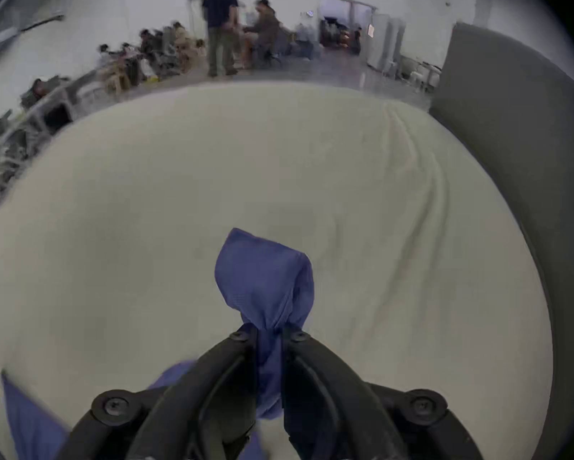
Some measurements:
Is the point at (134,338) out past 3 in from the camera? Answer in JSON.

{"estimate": true}

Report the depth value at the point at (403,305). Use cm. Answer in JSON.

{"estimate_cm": 21.2}

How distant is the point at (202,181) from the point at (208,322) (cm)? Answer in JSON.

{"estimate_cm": 22.1}

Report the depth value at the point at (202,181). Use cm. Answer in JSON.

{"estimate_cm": 30.8}

